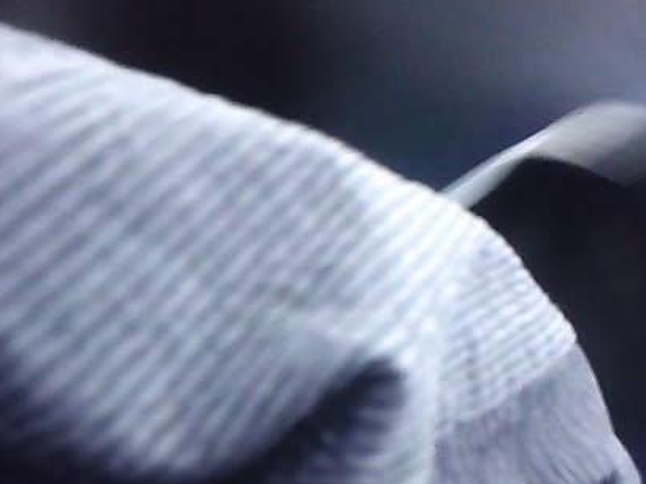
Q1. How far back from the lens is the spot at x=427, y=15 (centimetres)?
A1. 41.7 centimetres

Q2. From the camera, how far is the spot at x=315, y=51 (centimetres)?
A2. 38.4 centimetres

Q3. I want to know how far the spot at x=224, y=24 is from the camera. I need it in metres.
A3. 0.342 metres

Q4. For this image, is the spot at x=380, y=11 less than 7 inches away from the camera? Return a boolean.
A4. False

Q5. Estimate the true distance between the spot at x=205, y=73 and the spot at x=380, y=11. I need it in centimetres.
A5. 10.7 centimetres

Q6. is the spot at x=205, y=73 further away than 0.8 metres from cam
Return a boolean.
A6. False

